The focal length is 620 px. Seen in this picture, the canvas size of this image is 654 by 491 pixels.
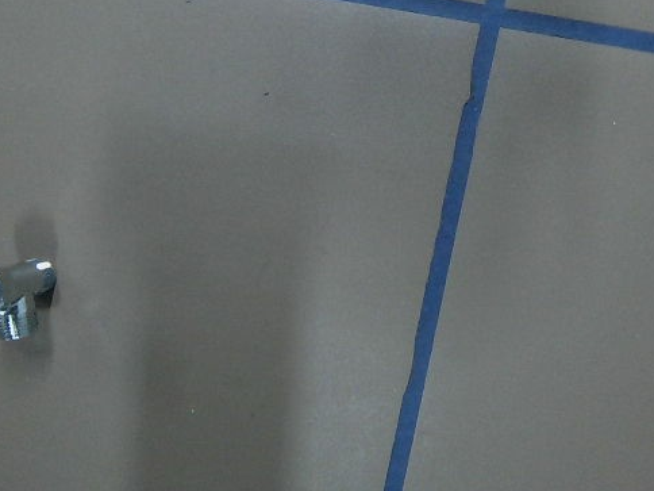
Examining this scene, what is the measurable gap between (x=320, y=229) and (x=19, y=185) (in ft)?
0.56

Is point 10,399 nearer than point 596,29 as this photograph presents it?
No

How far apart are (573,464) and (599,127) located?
18.2cm

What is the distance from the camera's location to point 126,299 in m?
0.35

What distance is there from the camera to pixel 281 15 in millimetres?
332

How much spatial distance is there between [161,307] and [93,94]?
124 millimetres

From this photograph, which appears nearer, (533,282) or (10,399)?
(533,282)

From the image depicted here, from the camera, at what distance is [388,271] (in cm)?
34.1

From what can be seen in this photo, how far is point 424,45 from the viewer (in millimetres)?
329

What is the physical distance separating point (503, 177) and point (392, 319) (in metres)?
0.10

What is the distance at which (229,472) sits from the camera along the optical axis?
0.36m

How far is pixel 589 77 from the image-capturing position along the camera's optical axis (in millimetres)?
326

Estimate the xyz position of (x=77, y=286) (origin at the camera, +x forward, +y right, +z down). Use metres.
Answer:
(0.353, -0.141, 0.023)

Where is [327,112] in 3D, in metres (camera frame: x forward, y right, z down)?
(0.335, 0.000, -0.071)

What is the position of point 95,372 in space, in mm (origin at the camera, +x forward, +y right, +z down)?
(357, -132, 72)

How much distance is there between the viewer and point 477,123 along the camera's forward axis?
0.33m

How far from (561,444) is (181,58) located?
295mm

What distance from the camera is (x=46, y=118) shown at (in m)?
0.34

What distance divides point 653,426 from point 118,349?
29.7 cm

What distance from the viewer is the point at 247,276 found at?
34.6cm
